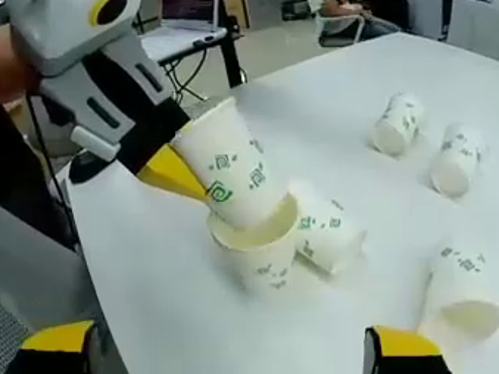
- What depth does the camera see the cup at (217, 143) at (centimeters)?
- 19.7 centimeters
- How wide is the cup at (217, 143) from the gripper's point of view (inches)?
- 1.8 inches
